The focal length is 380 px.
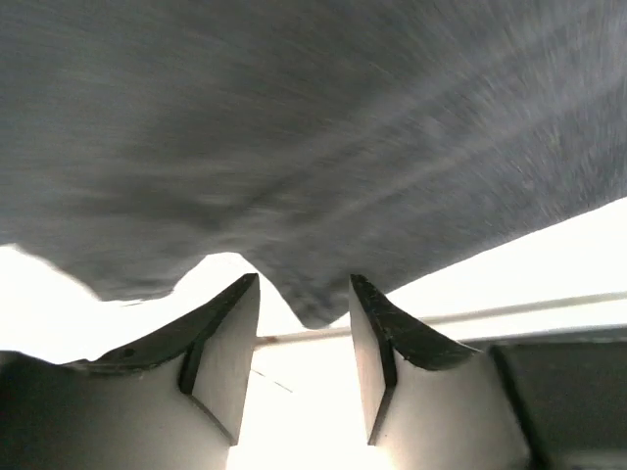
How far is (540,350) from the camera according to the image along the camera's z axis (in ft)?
0.111

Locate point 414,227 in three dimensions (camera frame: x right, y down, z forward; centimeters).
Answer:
(4.1, -0.5, 15.9)

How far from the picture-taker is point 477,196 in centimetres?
14.3

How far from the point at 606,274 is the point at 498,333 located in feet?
0.275

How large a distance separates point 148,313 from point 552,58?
0.293m

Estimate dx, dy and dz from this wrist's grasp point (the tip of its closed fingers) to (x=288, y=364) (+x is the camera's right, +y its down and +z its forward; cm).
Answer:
(-2.2, 10.7, 23.1)

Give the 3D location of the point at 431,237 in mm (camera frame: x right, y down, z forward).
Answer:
(49, -1, 163)

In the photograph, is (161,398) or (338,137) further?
(338,137)

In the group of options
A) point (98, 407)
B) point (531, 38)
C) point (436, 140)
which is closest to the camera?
point (98, 407)

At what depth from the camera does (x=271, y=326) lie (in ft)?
1.027

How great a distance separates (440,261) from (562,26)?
0.103 m

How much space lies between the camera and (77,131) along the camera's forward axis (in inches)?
4.64

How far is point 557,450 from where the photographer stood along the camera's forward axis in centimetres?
2.9

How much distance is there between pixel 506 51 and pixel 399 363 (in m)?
0.086

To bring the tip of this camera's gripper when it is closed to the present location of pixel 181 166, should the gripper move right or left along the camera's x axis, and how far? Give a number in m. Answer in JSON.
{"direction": "left", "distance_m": 0.040}

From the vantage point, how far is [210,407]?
3.56 inches

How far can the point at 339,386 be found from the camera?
0.408 meters

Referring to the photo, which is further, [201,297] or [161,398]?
[201,297]

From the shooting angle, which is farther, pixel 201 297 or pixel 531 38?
pixel 201 297

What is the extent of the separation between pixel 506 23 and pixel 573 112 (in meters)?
0.038

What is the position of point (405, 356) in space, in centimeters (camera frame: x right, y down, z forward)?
(1.6, 2.1, 6.8)

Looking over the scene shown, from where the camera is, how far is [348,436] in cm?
47.3

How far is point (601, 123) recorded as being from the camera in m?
0.114

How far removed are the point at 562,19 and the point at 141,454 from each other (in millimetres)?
130

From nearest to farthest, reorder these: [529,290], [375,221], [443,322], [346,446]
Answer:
[375,221]
[529,290]
[443,322]
[346,446]

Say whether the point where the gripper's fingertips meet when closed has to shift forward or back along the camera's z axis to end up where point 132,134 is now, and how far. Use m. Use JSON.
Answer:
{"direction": "back", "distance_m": 0.029}

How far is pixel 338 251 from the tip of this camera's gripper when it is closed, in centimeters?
2.9
